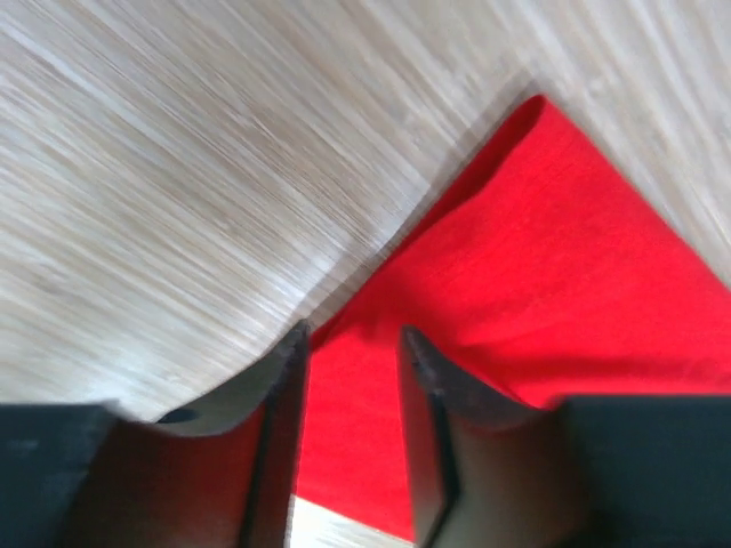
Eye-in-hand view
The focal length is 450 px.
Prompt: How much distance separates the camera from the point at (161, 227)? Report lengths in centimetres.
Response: 15.8

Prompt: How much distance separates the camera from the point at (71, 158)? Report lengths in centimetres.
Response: 14.2

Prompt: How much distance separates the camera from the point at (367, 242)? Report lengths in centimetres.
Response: 17.3

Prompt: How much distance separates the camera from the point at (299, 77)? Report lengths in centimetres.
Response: 14.0

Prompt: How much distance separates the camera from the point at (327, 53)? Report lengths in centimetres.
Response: 13.8

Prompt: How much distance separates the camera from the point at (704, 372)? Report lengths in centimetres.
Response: 23.4

